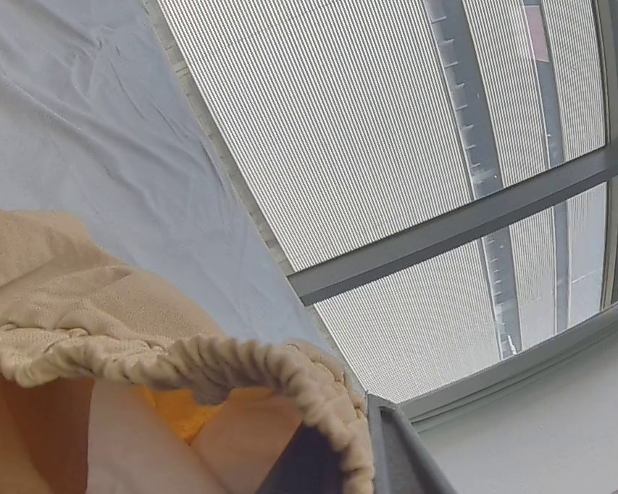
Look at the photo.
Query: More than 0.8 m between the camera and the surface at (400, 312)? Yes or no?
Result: yes
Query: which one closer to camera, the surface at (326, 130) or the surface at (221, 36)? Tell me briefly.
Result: The surface at (221, 36) is closer.
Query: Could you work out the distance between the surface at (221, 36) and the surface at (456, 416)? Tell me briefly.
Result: Roughly 2.12 m in a straight line.
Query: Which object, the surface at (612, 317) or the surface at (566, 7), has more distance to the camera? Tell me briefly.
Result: It's the surface at (612, 317).
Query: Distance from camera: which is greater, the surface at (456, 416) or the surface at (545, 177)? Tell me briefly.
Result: That's the surface at (456, 416).
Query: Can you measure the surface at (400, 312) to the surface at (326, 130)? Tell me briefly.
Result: I get 0.87 m.
